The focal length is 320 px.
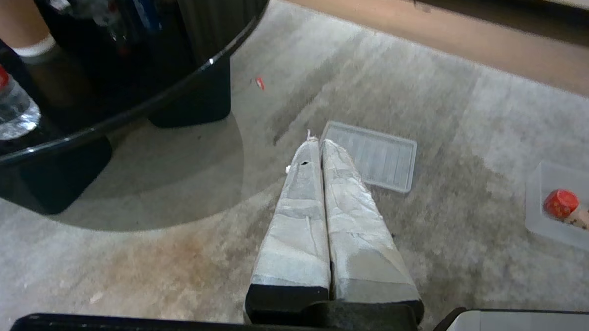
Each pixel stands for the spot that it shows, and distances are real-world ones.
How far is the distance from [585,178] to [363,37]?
84.6 cm

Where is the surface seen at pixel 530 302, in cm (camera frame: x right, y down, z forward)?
(50.2, 29.2, 67.8)

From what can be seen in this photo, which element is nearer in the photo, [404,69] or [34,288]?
[34,288]

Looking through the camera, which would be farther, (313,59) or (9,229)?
(313,59)

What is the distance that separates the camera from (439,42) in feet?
4.086

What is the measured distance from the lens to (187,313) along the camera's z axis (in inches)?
26.24

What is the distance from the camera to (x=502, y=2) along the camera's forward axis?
1420mm

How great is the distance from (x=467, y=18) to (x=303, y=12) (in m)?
0.697

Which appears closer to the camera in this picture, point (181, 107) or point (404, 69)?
point (181, 107)

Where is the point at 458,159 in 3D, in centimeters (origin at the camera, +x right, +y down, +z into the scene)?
(46.1, -1.8, 90.0)

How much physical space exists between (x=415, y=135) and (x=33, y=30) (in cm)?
90.3

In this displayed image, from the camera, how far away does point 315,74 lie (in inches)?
44.45

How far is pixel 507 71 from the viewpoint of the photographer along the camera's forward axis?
1.131m

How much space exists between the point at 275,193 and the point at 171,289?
0.332 metres

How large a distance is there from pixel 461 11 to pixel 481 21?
0.331ft

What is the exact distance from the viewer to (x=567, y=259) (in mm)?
733

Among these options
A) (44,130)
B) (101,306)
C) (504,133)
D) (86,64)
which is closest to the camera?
(44,130)

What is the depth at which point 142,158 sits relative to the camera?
913 millimetres

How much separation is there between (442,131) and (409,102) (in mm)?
149

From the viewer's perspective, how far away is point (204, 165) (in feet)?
2.932

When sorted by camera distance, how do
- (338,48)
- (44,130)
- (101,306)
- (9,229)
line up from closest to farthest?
1. (44,130)
2. (101,306)
3. (9,229)
4. (338,48)

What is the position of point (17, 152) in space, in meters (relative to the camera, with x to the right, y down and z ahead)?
(-0.334, -0.015, 0.375)

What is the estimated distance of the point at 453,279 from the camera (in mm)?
707
